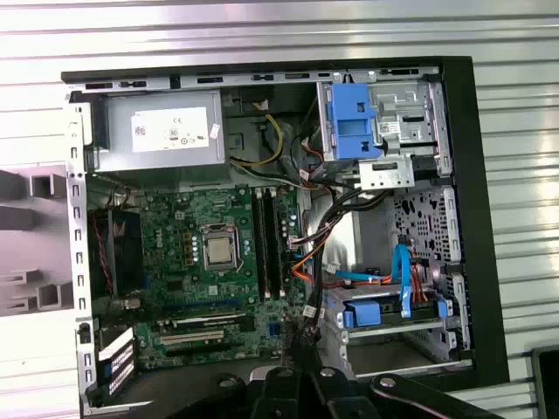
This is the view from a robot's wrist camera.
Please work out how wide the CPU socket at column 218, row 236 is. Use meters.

About 0.047 meters.

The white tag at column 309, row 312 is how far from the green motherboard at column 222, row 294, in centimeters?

About 13.5 centimeters.

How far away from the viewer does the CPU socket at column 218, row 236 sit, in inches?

About 19.5 inches.

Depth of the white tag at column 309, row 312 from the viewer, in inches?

About 16.9 inches.

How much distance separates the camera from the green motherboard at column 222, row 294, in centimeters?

About 49.4 centimeters.

